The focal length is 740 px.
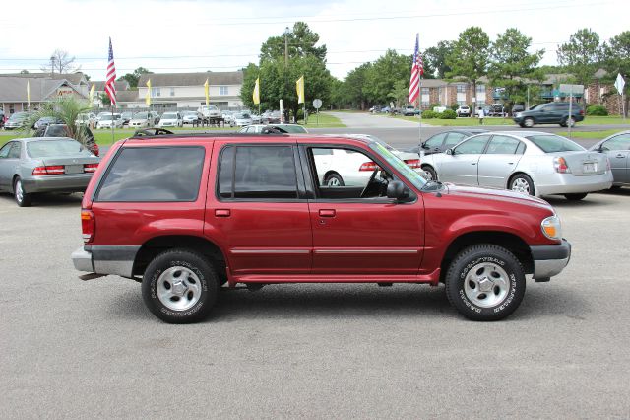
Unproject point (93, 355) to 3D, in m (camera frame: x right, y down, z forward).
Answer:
(-1.77, 1.16, 5.89)

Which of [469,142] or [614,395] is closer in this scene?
[614,395]

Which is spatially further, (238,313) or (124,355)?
(238,313)

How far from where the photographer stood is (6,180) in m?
16.9

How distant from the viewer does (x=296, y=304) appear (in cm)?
748

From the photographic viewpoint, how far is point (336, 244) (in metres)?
6.59

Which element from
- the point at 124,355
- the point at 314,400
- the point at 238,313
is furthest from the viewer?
the point at 238,313

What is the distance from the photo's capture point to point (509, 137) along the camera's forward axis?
51.1ft

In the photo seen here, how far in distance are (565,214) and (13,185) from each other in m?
11.8

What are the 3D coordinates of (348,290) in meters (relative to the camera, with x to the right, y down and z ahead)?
(0.37, 0.87, 8.04)

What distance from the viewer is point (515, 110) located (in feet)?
240

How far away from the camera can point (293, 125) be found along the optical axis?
23.7 meters

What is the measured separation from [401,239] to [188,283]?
197cm

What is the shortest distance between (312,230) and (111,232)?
1826mm

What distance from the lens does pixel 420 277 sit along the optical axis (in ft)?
22.0

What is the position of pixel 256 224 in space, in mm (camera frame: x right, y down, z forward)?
(-523, 127, 6605)

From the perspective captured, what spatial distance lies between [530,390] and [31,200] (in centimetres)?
1416

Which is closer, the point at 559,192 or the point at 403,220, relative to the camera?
the point at 403,220

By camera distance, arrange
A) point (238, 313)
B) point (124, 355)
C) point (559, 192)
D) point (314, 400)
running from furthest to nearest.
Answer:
1. point (559, 192)
2. point (238, 313)
3. point (124, 355)
4. point (314, 400)

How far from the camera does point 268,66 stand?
67.4m

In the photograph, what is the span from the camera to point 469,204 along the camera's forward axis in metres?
6.59

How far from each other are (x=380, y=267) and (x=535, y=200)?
5.33ft

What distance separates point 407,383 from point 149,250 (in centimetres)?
297
